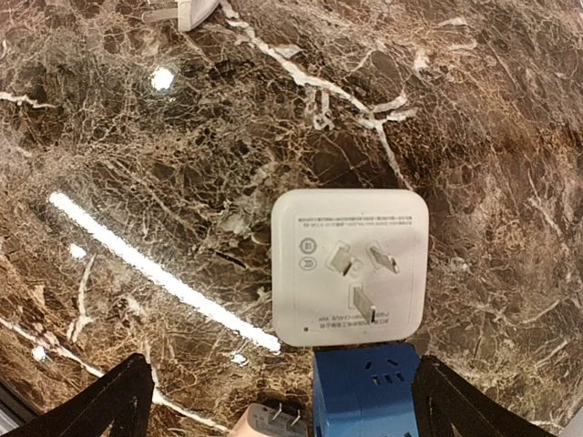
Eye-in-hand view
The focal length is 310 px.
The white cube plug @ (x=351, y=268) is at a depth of 103 millimetres.
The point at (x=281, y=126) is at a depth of 154 millimetres.
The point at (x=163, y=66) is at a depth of 148 millimetres.
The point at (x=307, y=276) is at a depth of 103 millimetres.
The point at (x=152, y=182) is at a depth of 157 millimetres.
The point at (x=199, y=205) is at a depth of 159 millimetres.
